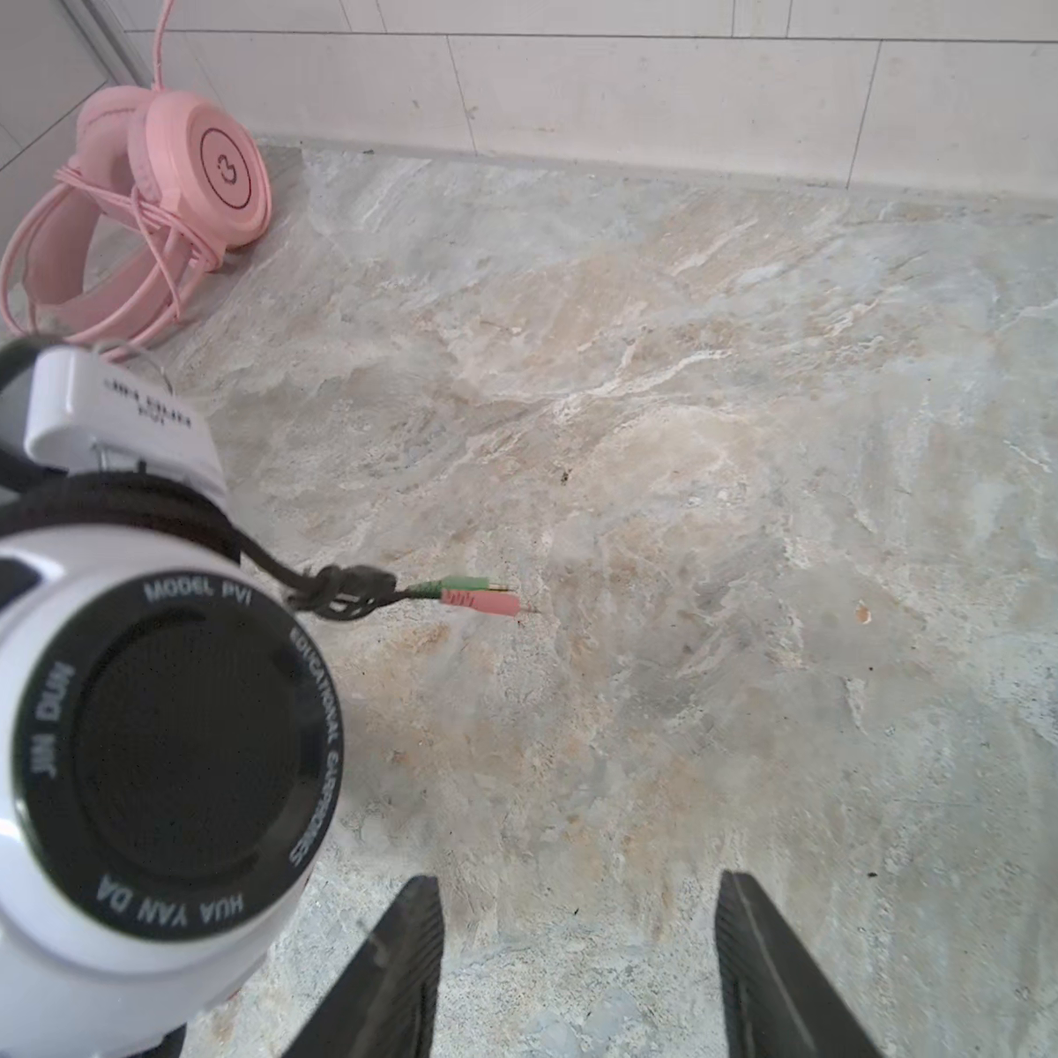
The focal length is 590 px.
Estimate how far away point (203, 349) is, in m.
0.469
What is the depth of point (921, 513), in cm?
31.2
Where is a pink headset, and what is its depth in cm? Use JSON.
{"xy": [167, 167], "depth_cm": 43.8}
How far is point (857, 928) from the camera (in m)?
0.239
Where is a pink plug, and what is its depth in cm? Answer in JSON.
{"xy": [502, 604], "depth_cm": 31.7}
